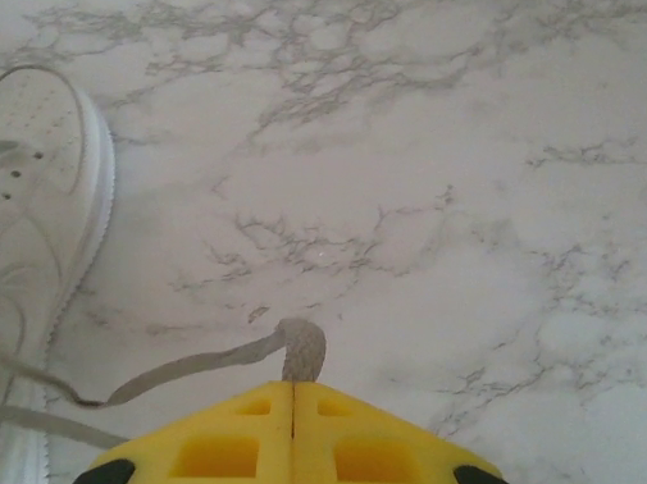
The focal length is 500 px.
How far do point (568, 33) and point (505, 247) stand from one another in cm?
21.6

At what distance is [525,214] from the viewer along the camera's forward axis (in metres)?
0.347

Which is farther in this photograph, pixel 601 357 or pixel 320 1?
pixel 320 1

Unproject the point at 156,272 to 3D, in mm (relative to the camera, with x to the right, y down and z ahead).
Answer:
(-98, 18, 290)

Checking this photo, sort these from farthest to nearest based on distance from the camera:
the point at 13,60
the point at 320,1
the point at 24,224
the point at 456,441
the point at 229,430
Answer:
the point at 320,1 → the point at 13,60 → the point at 456,441 → the point at 24,224 → the point at 229,430

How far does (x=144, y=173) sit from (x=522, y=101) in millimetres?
282

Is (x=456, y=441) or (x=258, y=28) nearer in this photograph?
(x=456, y=441)

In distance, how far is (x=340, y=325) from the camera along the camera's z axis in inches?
11.58

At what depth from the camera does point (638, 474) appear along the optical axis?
286mm

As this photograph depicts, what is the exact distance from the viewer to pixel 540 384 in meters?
0.299

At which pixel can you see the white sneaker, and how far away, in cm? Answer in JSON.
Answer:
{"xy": [0, 242], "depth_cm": 20.7}

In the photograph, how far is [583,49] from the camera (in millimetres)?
425

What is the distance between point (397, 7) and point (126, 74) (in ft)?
0.726

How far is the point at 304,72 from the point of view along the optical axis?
1.213 ft

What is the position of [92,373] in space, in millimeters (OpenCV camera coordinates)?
(-125, 71, 261)

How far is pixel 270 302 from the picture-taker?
0.293 m

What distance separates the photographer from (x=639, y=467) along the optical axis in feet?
0.944

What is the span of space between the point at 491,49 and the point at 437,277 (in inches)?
8.12
